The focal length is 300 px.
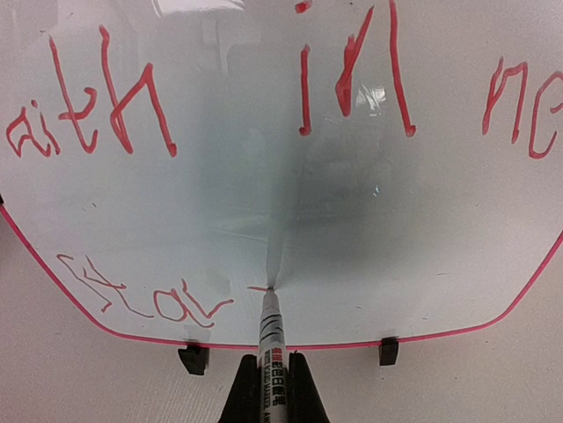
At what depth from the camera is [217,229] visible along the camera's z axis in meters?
0.135

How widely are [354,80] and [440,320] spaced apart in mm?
180

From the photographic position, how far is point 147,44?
8.2 centimetres

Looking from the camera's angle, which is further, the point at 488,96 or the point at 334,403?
the point at 334,403

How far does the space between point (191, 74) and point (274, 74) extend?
0.027 m

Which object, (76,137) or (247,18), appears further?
(76,137)

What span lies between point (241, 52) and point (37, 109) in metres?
0.091

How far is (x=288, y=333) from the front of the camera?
199mm

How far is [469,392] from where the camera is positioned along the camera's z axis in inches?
7.71

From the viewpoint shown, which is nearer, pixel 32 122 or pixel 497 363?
pixel 32 122

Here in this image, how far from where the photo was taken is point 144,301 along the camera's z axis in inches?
7.24

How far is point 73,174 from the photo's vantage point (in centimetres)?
11.7

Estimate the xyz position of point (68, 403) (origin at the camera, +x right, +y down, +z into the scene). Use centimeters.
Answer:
(-21.5, 19.9, 22.0)

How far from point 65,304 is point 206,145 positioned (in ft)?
0.949

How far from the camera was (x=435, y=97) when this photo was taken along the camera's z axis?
0.089 metres

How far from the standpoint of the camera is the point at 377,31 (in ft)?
0.252

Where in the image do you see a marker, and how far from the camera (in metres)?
[271, 330], 0.111 metres

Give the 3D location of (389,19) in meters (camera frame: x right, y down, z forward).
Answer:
(0.034, -0.057, 0.074)
